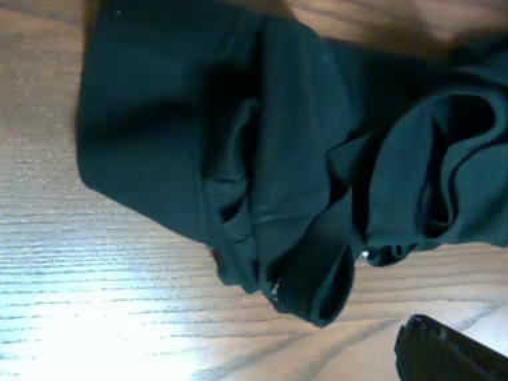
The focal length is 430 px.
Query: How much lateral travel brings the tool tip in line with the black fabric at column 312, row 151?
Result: To line the gripper up with the black fabric at column 312, row 151, it needs to move 2.5 in right.
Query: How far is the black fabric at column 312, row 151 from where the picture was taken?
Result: The distance between the lens and the black fabric at column 312, row 151 is 9.0 in.
